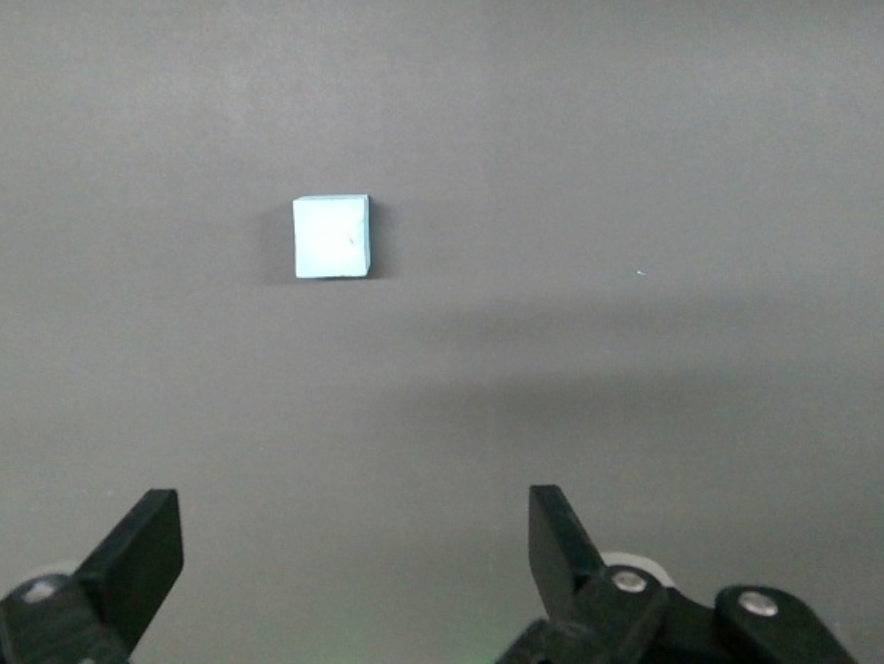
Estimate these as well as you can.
Input: Tell me how wide the light blue block is.
Output: 0.061 meters
Input: If I'm looking through this camera, how far away is the light blue block?
Output: 0.499 meters
